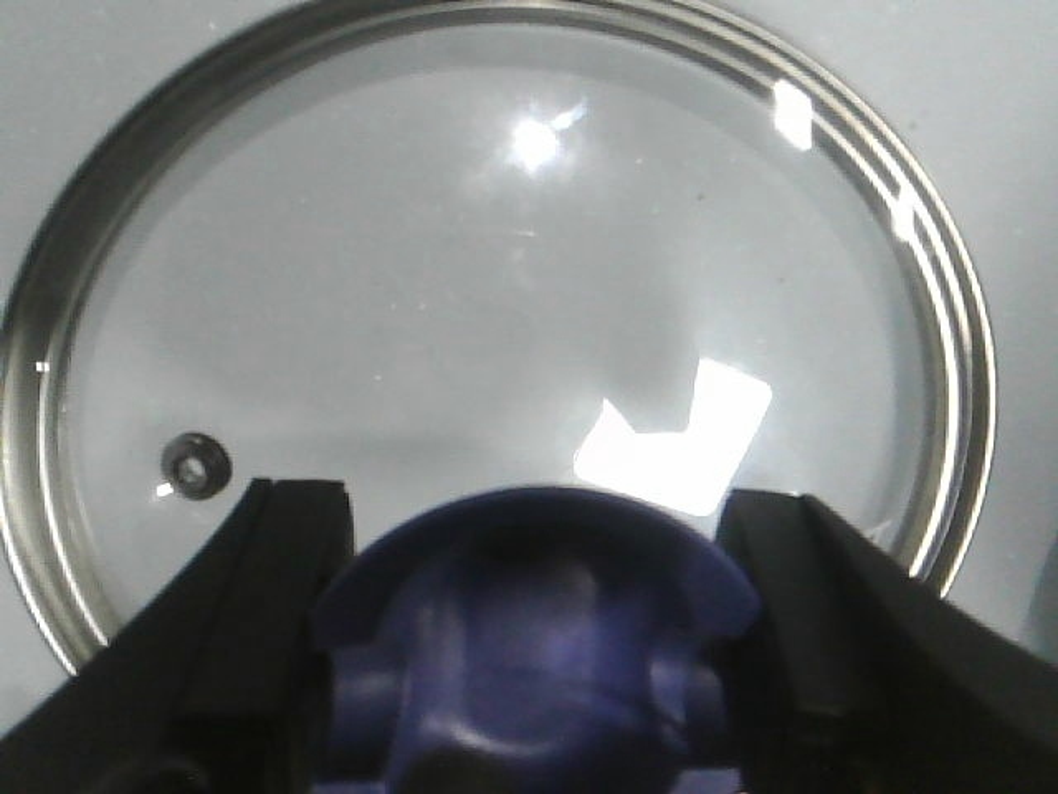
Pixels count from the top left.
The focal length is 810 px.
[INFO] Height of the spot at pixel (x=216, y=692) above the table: 8 cm
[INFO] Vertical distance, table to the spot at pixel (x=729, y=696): 7 cm
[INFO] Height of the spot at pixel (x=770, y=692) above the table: 8 cm
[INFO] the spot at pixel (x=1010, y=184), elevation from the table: 0 cm
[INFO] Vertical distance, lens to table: 14 cm
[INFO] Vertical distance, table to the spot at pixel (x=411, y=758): 7 cm
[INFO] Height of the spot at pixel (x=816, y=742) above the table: 8 cm
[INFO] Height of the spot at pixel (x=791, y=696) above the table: 8 cm
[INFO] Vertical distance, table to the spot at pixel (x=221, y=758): 8 cm
